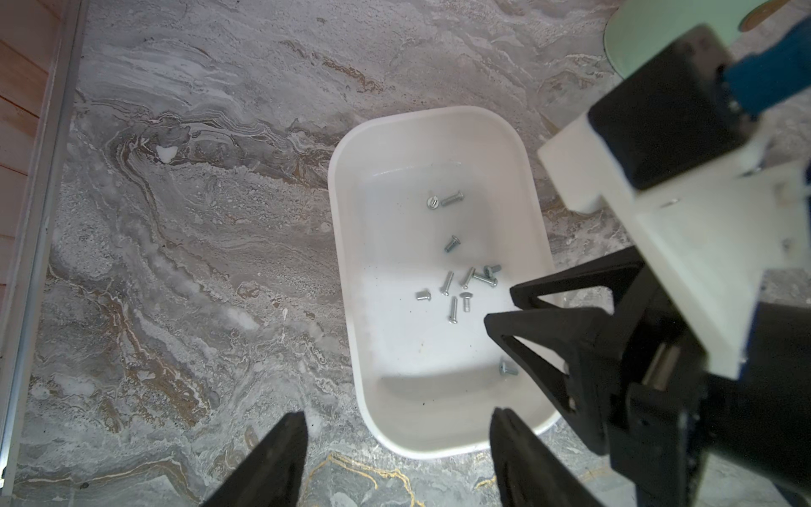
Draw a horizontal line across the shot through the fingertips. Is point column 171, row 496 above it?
Nope
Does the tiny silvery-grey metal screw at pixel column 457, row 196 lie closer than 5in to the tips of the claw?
Nope
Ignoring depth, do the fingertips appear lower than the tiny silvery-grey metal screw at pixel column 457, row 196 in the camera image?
Yep
